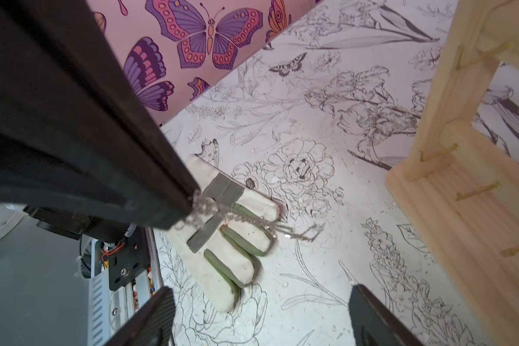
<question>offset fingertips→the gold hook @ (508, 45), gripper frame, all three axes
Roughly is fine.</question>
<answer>right 138 mm, up 92 mm, forward 79 mm</answer>
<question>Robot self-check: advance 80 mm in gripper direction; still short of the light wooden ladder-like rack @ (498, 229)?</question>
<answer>yes</answer>
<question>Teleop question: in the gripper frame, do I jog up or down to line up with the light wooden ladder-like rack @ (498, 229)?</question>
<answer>down</answer>
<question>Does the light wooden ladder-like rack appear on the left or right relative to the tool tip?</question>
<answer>right</answer>
